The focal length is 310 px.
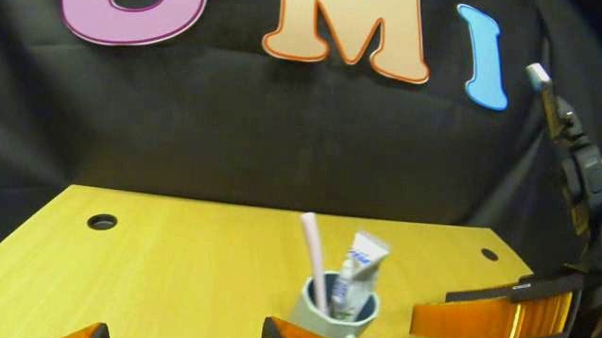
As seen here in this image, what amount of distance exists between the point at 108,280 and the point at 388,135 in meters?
0.568

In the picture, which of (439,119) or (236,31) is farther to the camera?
(439,119)

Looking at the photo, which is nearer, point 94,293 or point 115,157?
point 94,293

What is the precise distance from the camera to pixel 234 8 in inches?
16.71

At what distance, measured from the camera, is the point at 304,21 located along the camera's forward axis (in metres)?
0.466

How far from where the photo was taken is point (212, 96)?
0.485 m

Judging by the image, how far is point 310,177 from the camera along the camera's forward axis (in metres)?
0.600

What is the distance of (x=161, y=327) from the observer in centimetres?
24.2

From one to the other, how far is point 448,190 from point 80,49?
84.2 cm

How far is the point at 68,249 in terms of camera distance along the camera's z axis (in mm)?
300

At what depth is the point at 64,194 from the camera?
0.426m

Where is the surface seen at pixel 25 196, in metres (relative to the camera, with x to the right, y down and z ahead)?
(-0.529, 0.051, 0.408)

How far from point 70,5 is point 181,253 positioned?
50.6 centimetres

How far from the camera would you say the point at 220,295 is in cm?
31.6

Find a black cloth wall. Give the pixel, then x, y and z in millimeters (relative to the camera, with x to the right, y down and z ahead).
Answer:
(190, 126), at (-187, -86, 495)

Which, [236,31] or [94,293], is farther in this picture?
[236,31]

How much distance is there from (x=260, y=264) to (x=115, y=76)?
16.38 inches

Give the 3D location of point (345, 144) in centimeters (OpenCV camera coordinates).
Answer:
(8.9, -5.3, 59.0)
